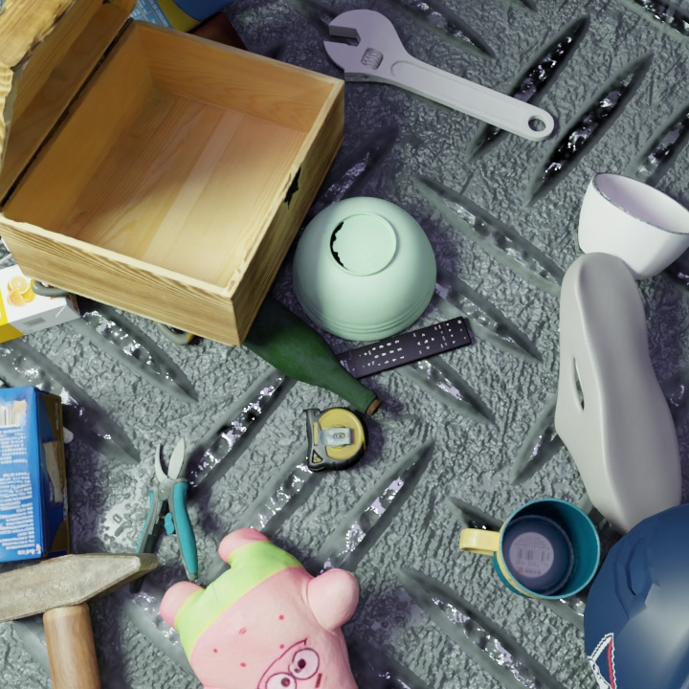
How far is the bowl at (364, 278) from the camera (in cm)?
87.2
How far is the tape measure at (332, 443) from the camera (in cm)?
84.0
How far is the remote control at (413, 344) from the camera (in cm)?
87.8
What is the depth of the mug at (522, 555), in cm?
77.4
